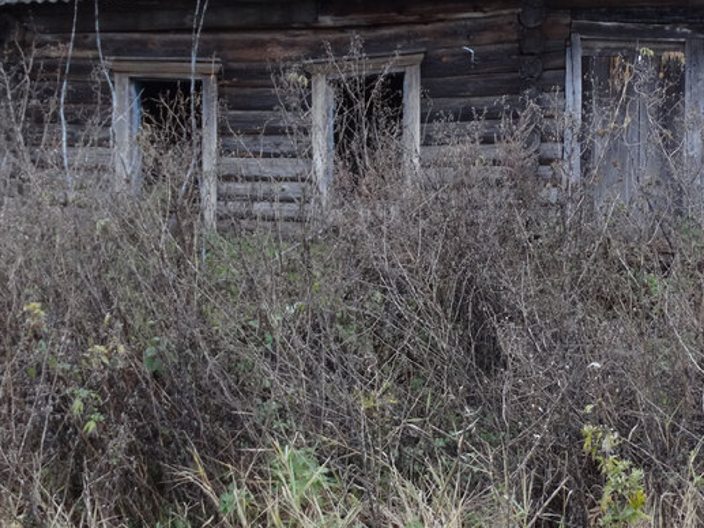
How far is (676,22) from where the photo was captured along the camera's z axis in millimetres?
7362

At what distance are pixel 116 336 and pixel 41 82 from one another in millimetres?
5606

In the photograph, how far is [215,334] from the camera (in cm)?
383

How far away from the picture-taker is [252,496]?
10.8ft

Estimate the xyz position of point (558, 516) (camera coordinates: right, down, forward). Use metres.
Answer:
(0.70, 0.85, 3.16)

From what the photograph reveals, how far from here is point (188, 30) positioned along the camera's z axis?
8323 millimetres

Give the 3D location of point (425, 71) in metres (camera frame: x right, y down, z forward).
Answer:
(0.64, -1.66, 7.90)

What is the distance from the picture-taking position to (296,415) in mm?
3513

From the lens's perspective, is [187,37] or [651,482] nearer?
[651,482]

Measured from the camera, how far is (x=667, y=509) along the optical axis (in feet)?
9.94

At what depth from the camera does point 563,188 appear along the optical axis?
5.13 meters

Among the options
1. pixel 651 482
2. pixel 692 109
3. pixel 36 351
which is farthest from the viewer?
pixel 692 109

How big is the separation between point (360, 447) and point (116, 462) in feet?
2.84

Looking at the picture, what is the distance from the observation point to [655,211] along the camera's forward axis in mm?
4764

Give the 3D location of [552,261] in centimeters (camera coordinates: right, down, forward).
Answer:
(98, -1, 449)

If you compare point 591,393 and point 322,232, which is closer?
point 591,393

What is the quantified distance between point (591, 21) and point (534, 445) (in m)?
5.28

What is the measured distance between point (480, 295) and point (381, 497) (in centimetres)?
134

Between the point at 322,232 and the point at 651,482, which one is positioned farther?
the point at 322,232

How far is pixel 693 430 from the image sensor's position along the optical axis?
316 cm

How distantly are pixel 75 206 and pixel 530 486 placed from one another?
3.20 meters

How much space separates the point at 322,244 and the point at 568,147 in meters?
2.06

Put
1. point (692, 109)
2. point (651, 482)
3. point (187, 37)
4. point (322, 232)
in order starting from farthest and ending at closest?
point (187, 37), point (692, 109), point (322, 232), point (651, 482)
